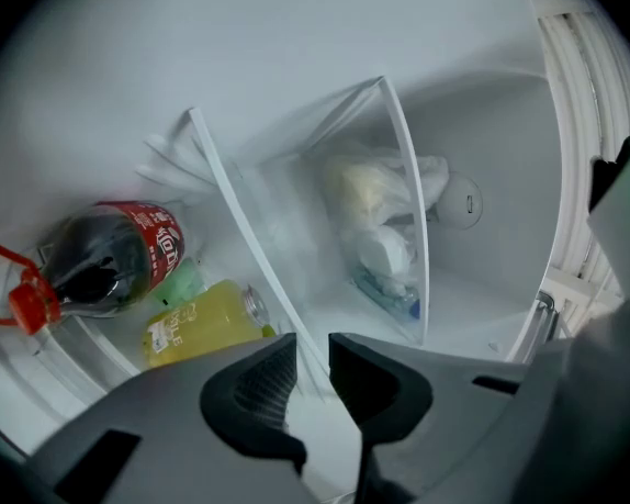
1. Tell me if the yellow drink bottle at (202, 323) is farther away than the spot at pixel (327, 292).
No.
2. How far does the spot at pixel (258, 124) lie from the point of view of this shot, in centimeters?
Depth: 14.7 centimeters.
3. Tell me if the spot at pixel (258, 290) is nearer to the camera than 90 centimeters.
Yes.
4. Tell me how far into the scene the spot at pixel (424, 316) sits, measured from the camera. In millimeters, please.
I'd say 225 millimeters.
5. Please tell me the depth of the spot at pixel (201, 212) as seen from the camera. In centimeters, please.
31.7 centimeters, roughly.
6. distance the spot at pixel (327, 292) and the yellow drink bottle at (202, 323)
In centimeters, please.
Looks like 37.4 centimeters.
